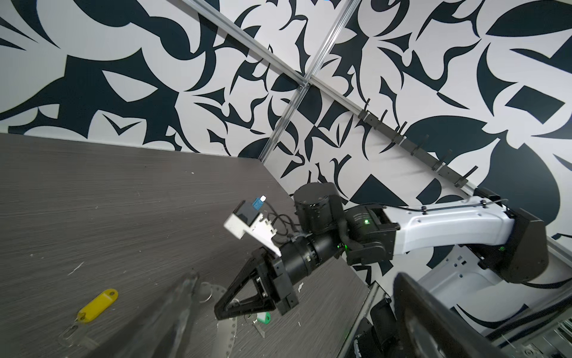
To center on the yellow oblong plastic key tag at (88,313), the arm must translate left.
Only counting the approach direction, the yellow oblong plastic key tag at (88,313) is forward of the fingertip plane by 10.9 centimeters.
